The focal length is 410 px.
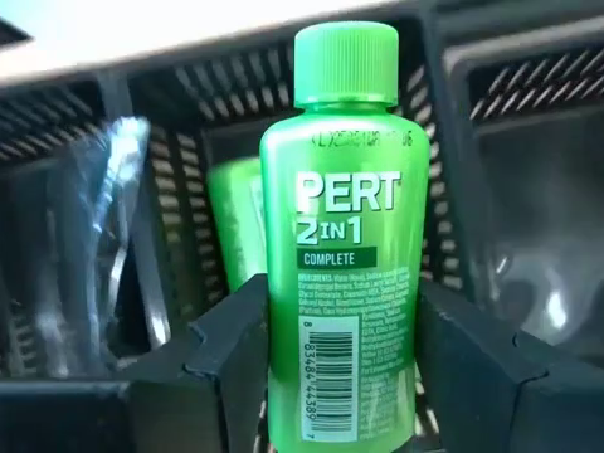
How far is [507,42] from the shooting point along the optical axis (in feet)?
0.428

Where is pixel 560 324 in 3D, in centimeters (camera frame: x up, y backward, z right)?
(-4.3, -18.0, 11.5)

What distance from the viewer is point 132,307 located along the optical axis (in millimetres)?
140

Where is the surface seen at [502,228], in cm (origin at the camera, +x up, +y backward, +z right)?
(-0.1, -18.1, 8.9)

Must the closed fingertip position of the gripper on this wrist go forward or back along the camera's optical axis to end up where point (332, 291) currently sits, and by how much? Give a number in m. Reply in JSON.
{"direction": "back", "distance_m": 0.027}

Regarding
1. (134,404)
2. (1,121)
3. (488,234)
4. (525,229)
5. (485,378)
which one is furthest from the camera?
(525,229)

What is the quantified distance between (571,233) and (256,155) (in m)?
0.145

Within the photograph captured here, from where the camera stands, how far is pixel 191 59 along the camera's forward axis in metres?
0.138

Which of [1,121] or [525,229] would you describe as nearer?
[1,121]

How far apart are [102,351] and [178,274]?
3.5 cm

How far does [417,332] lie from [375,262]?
0.083 ft

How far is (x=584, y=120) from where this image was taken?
0.583 ft

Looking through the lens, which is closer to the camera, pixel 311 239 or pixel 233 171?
pixel 311 239

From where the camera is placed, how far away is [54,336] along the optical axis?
0.193 m

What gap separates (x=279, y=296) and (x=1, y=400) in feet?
0.186

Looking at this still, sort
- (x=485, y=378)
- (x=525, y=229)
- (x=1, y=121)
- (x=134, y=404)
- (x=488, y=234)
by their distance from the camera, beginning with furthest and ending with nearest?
(x=525, y=229), (x=1, y=121), (x=488, y=234), (x=485, y=378), (x=134, y=404)

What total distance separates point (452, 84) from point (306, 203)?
79 mm

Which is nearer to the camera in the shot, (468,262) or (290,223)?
(290,223)

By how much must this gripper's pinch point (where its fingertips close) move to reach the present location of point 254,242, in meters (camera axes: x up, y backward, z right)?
(0.014, -0.053, -0.029)

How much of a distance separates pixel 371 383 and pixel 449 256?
0.071 meters

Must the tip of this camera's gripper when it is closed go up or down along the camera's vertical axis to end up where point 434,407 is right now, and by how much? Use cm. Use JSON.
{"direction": "down", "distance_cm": 1.9}

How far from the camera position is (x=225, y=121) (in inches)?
7.11

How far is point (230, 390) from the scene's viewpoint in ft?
0.227

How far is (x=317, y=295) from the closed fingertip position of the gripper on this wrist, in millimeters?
28

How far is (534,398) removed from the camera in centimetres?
5.6

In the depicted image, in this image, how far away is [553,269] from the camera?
180 millimetres

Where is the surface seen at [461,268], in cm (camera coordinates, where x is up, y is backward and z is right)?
(-1.4, -13.7, 5.3)
